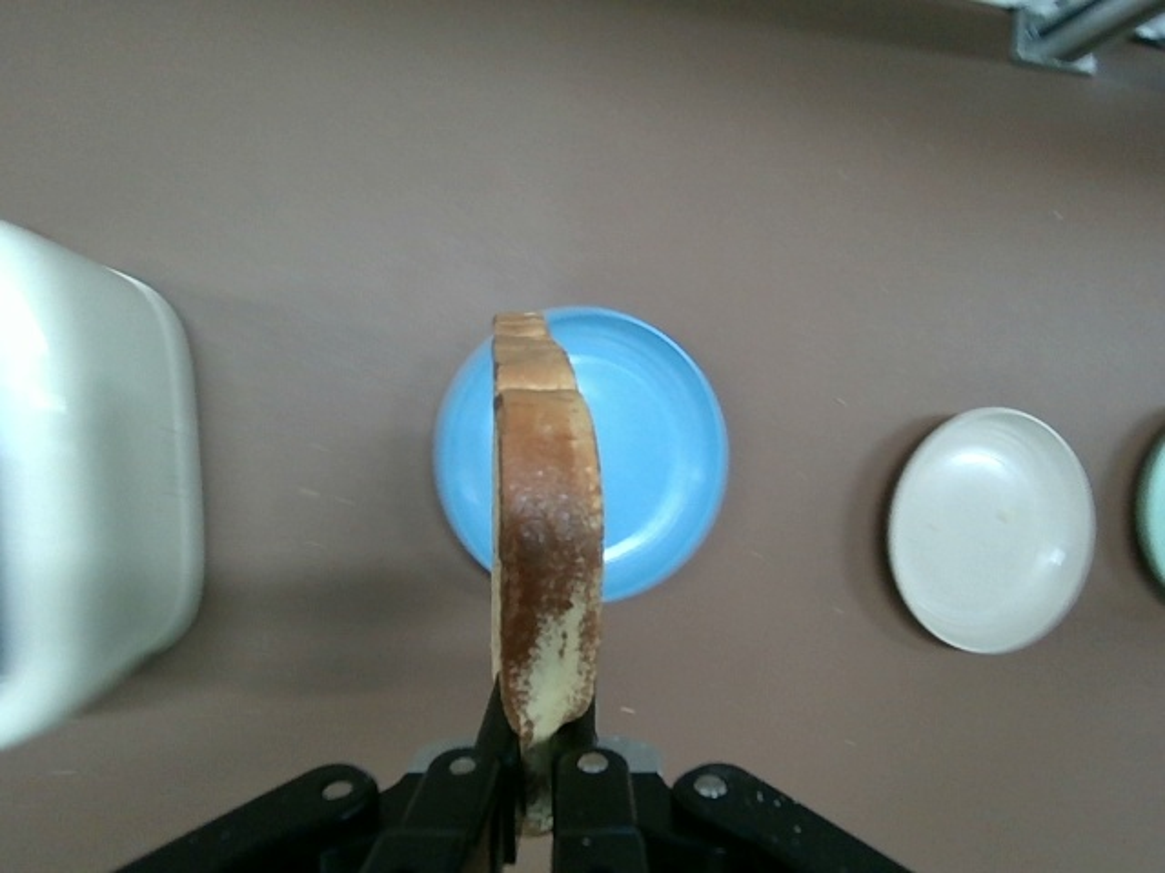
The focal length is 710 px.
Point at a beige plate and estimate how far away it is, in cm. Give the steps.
Pixel: (992, 530)
Edge pixels: (990, 408), (990, 653)
Size in the image = 653 − 408 = 245 px
Physical size ≈ 20.0 cm
Distance from the camera = focal length × physical size / size in the image = 710 × 20.0 / 245 = 58.0 cm
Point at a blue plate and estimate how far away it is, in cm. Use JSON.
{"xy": [654, 437], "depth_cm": 50.4}
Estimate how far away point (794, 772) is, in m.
0.548
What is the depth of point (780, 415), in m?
0.537
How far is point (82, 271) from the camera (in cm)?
30.7
